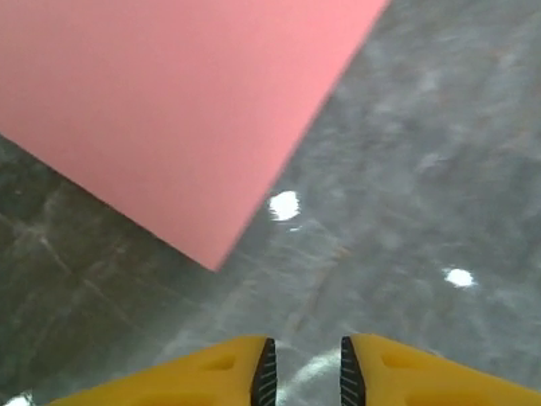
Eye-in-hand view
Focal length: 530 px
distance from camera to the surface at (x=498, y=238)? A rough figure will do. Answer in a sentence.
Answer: The depth of the surface at (x=498, y=238) is 17 cm.
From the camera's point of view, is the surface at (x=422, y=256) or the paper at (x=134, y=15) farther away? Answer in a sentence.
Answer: Seen from the camera, of the paper at (x=134, y=15) and the surface at (x=422, y=256) the further one is the surface at (x=422, y=256).
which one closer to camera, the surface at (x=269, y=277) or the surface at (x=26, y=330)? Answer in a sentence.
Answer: Between the surface at (x=269, y=277) and the surface at (x=26, y=330), the one that comes first in depth is the surface at (x=26, y=330).
